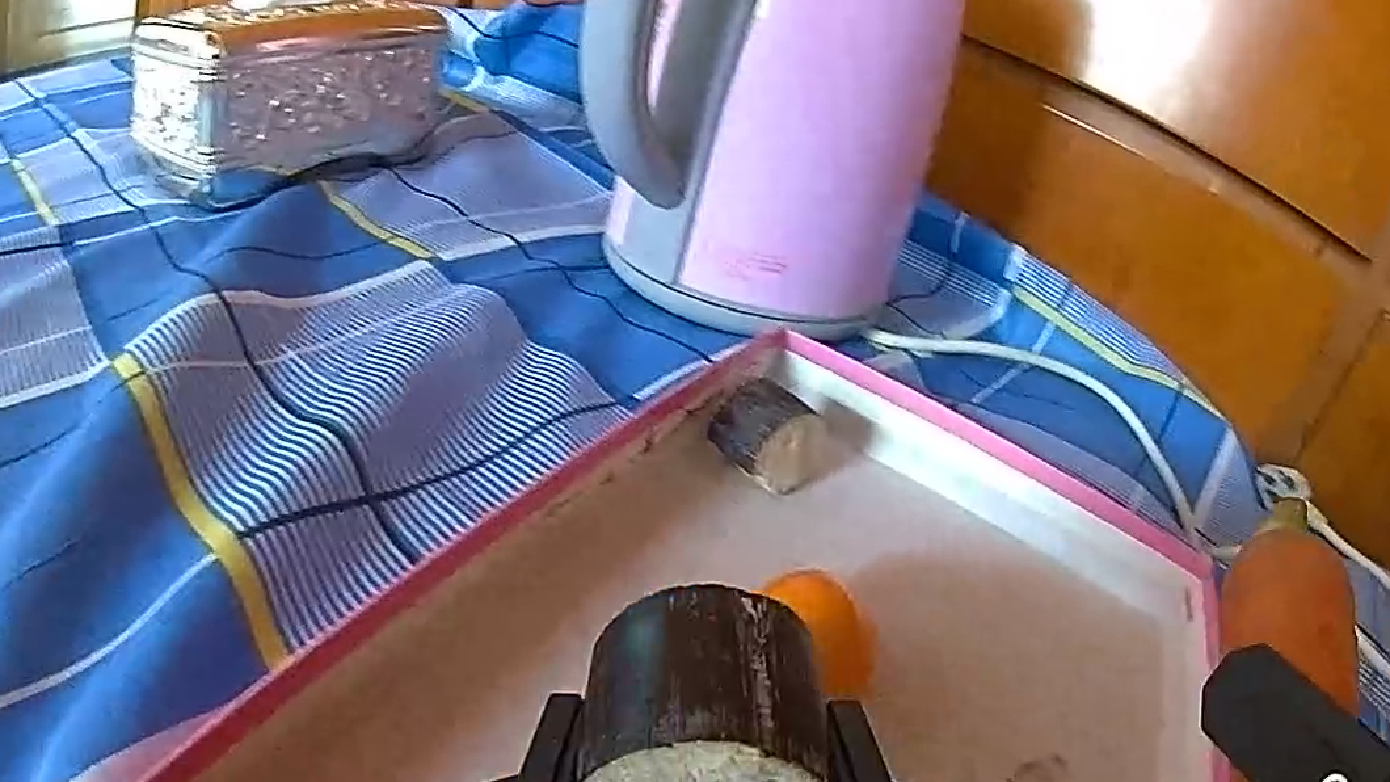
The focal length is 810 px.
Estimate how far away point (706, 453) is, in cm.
25.6
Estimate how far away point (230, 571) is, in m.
0.166
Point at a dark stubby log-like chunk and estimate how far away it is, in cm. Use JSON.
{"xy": [702, 723], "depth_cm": 9.3}
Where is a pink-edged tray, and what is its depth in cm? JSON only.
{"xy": [984, 448], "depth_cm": 27.9}
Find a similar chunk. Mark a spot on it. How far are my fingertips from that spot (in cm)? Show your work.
Where the fingertips would meet: pixel (698, 716), depth ≈ 13.1 cm
Similar chunk: pixel (767, 434), depth ≈ 24.4 cm
Forward = object depth - fingertip depth = 24.4 - 13.1 = 11.3 cm
Right of the fingertips ≈ 2.1 cm
Down from the fingertips ≈ -5.6 cm
Straight-line distance = sqrt(forward^2 + right^2 + down^2) = sqrt(11.3^2 + 2.1^2 + (-5.6)^2) = 12.8 cm
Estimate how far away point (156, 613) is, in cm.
15.3
